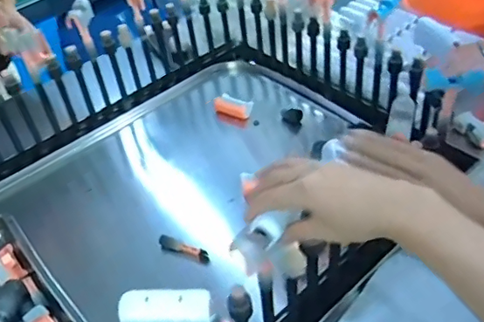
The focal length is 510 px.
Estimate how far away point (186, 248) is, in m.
0.78
